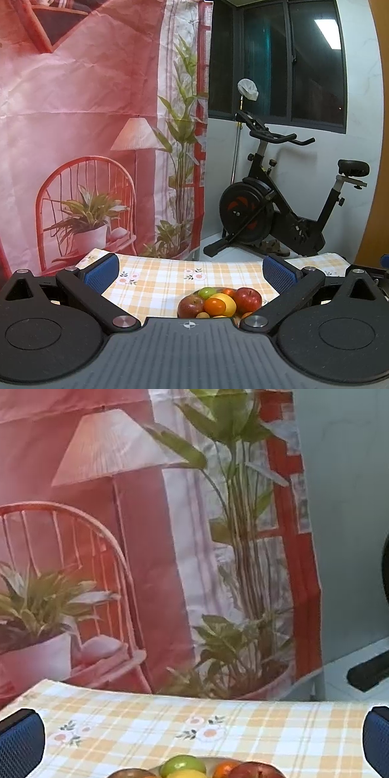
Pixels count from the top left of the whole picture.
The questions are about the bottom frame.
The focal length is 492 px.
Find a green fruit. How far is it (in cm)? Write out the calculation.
Location: (182, 766)
Edges: (158, 769), (203, 762)
Size in pixels = √((203 − 158)² + (769 − 762)²) = 46 px
Actual size ≈ 4.8 cm
Depth = focal length × actual size / size in pixels = 492 × 4.8 / 46 = 51.3 cm
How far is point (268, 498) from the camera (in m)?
1.090
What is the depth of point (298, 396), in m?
1.437
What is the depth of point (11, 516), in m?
0.776
